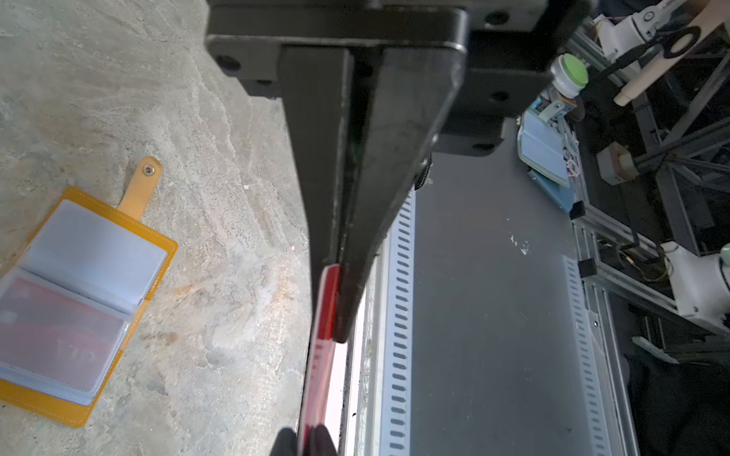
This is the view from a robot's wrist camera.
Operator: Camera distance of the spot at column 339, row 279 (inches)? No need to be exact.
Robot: Approximately 4in.
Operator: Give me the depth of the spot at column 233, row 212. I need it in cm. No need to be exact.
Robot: Approximately 36cm.
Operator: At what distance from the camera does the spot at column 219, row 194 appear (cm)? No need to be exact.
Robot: Approximately 36cm.
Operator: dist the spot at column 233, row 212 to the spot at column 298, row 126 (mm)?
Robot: Approximately 291mm.
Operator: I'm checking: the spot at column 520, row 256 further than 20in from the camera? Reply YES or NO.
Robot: YES.
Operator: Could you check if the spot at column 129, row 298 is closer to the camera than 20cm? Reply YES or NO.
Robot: NO.
